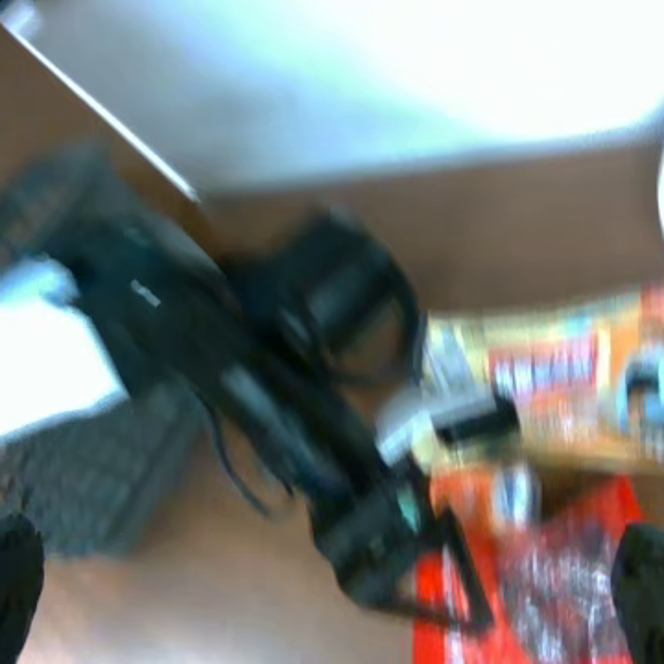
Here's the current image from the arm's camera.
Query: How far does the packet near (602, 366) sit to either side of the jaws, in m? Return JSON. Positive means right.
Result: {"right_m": 0.189}
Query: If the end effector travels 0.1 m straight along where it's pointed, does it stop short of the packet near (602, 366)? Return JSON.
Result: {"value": true}
